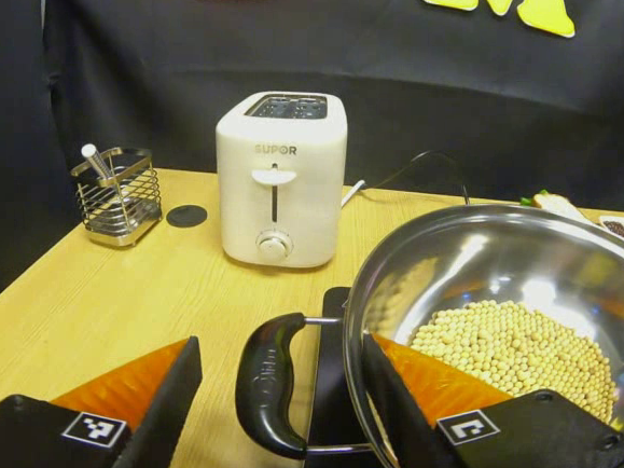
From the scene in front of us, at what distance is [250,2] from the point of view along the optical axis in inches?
17.25

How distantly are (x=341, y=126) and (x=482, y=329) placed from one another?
8.87 inches

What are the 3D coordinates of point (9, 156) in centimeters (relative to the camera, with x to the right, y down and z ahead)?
(-52.5, -13.5, 41.1)

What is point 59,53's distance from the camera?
42.6cm

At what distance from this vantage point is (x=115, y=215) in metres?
0.316

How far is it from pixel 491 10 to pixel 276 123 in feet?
1.740

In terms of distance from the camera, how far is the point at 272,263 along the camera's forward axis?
0.339 meters

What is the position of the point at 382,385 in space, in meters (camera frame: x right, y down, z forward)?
(0.027, 0.066, 0.119)

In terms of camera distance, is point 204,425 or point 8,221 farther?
point 8,221

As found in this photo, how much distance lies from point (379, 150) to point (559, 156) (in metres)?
0.399

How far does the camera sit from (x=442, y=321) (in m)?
0.232

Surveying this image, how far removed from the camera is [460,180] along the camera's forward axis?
0.626 m

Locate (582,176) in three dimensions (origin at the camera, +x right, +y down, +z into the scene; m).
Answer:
(0.594, -0.118, 0.570)

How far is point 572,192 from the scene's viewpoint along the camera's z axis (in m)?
0.599

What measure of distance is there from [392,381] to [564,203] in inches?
20.09

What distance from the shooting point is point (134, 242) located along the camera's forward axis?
340 millimetres

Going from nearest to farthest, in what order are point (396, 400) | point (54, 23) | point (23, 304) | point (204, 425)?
point (396, 400)
point (204, 425)
point (23, 304)
point (54, 23)

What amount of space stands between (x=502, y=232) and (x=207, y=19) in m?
0.555

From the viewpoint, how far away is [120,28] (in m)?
0.434

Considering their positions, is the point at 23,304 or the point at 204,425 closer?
the point at 204,425

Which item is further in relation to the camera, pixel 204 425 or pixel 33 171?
pixel 33 171

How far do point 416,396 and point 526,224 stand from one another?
8.49 inches

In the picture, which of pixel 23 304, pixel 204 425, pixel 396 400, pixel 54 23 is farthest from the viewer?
pixel 54 23
